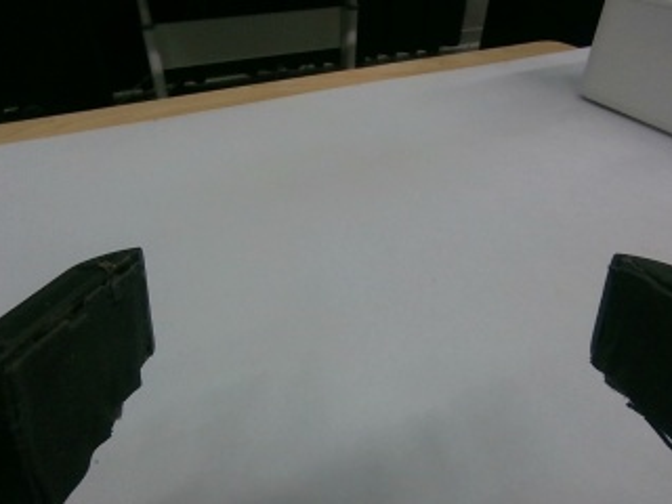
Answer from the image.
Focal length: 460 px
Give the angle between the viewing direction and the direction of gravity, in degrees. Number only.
50
